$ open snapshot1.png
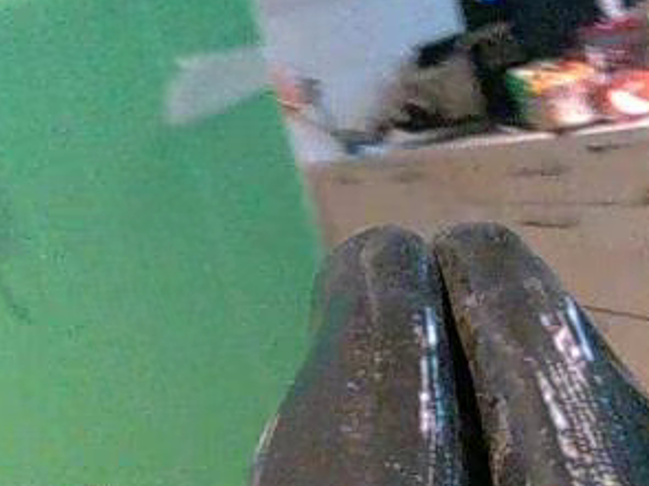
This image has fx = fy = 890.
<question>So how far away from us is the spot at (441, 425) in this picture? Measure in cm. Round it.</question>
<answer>6</answer>
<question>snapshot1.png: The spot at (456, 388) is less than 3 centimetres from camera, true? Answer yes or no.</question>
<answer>no</answer>
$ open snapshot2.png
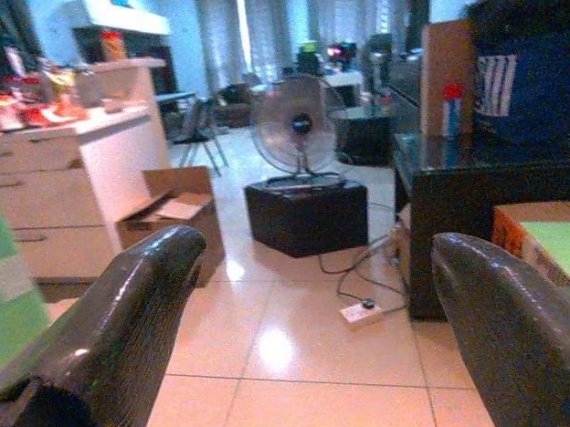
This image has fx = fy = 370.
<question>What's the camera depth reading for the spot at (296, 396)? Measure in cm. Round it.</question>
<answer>96</answer>
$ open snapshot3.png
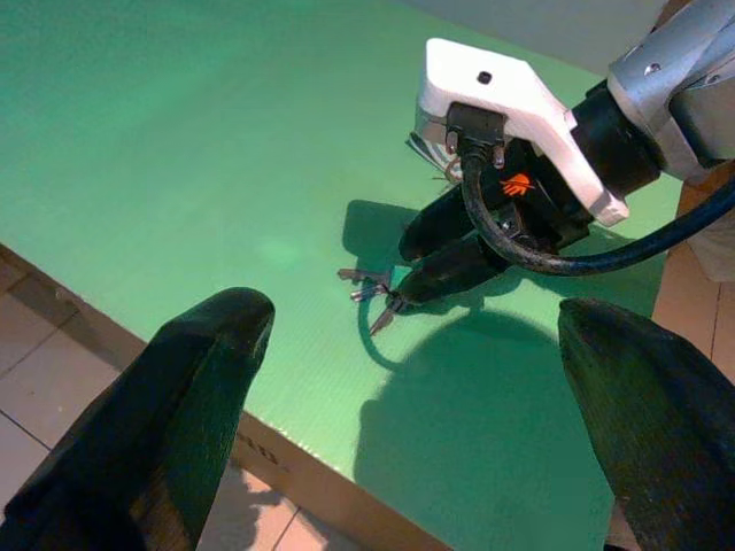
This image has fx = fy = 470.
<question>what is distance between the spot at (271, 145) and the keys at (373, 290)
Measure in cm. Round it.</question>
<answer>14</answer>
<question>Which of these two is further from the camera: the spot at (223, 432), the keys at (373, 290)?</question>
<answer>keys at (373, 290)</answer>
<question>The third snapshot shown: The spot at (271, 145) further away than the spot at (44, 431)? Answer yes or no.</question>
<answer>no</answer>
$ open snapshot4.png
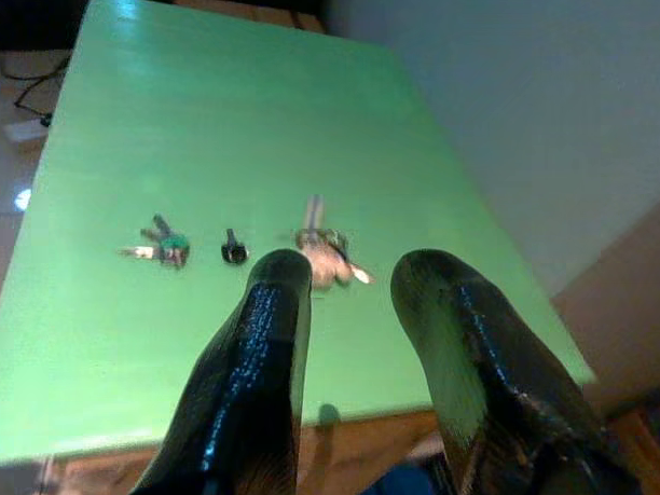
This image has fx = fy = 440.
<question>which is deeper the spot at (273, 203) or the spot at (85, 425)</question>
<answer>spot at (273, 203)</answer>
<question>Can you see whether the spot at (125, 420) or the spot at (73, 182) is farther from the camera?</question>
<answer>spot at (73, 182)</answer>
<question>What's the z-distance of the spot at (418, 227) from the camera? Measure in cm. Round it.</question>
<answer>42</answer>
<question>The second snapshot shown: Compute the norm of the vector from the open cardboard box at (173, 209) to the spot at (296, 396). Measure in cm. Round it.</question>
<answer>80</answer>
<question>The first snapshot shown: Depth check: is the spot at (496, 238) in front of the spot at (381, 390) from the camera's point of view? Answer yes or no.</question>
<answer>no</answer>
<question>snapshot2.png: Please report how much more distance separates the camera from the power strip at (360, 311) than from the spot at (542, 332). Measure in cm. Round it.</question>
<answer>113</answer>
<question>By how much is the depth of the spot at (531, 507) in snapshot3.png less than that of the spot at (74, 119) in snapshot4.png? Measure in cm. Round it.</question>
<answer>18</answer>
